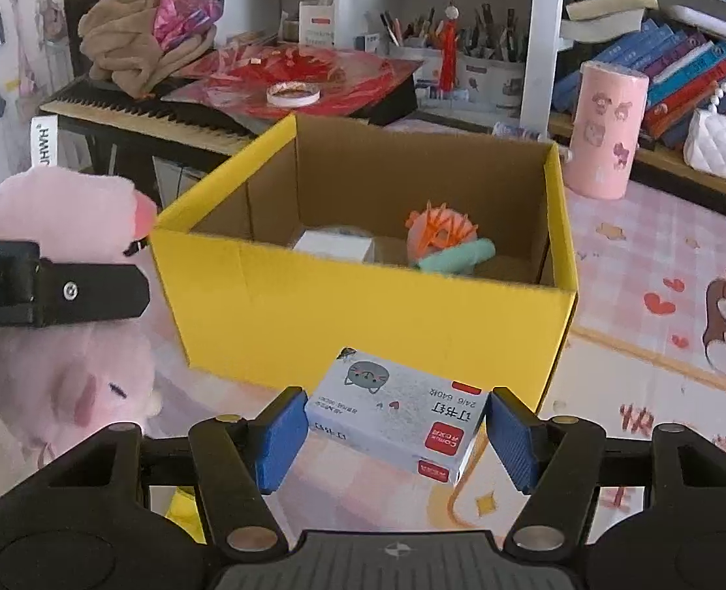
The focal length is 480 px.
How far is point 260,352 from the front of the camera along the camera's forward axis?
30.8cm

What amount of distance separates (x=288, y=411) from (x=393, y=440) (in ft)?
0.093

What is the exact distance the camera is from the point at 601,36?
22.58 inches

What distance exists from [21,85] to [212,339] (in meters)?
2.459

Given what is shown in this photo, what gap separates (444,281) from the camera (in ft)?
0.761

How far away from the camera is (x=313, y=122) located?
0.430 metres

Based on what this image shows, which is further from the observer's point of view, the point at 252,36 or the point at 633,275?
the point at 252,36

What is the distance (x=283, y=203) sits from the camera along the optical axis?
450 millimetres

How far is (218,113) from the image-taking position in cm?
71.8

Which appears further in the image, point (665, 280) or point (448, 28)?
point (448, 28)

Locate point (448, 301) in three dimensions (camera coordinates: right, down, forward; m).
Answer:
(0.042, 0.003, 0.239)

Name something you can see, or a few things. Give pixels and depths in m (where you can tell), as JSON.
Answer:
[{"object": "pink cup", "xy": [603, 130], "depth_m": 0.509}, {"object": "white box", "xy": [333, 246]}, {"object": "yellow box", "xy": [373, 318], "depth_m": 0.259}, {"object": "small grey staple box", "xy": [397, 419], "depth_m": 0.127}, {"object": "plush", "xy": [67, 363], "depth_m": 0.134}, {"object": "orange spiky toy", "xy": [439, 234], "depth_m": 0.358}]

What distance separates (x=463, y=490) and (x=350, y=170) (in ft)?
0.991

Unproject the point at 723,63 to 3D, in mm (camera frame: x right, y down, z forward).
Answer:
(525, -340, 509)

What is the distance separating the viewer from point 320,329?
0.910 ft

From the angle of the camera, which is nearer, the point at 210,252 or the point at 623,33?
the point at 210,252

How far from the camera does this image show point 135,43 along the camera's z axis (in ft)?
3.106

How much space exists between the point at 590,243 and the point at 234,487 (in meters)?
0.493
